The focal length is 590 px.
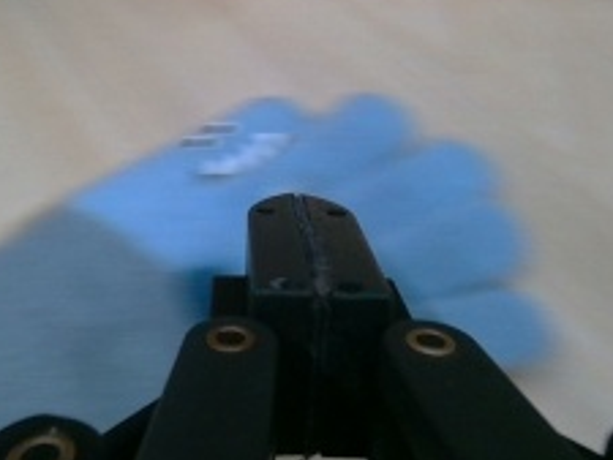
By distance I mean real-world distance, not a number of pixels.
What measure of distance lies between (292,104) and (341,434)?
0.319 feet

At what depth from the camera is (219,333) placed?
7.1 centimetres

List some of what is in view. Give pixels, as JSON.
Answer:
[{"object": "glove", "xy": [183, 216]}]

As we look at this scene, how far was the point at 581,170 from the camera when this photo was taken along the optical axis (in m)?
0.152

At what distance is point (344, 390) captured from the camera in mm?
78

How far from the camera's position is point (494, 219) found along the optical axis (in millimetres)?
145

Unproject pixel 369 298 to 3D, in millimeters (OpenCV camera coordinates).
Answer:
(8, 8, 77)

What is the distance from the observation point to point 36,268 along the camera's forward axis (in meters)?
0.136

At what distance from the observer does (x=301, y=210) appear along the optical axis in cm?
9.8

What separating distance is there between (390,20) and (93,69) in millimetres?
85

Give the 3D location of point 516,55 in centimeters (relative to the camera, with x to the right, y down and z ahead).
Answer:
(5.6, -4.7, 16.5)

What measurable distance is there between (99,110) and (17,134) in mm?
23

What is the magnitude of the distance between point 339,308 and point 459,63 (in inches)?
4.30

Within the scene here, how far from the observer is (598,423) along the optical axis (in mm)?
129

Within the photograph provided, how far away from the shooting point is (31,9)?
16.7 cm

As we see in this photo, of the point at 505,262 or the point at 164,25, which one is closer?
the point at 505,262

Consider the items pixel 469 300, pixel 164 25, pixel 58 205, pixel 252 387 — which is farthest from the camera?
pixel 164 25

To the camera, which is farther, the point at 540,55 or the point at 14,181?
the point at 540,55
